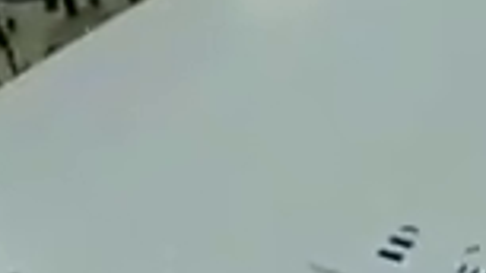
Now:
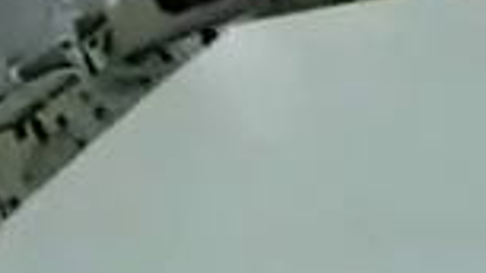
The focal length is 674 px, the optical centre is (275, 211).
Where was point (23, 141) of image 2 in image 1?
[53, 13]
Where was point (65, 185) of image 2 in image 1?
[89, 48]
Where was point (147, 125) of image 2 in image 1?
out of view
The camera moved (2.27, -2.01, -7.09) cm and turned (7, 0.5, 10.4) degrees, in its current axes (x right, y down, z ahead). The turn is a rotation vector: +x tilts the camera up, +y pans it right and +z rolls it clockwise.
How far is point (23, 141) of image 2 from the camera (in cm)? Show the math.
Same point in image 1: (53, 13)
Lens distortion: too large to triangulate
Depth by eye: about 304.9 cm
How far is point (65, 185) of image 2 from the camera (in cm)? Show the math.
Same point in image 1: (89, 48)
Lens distortion: too large to triangulate
Depth by eye: about 76.3 cm
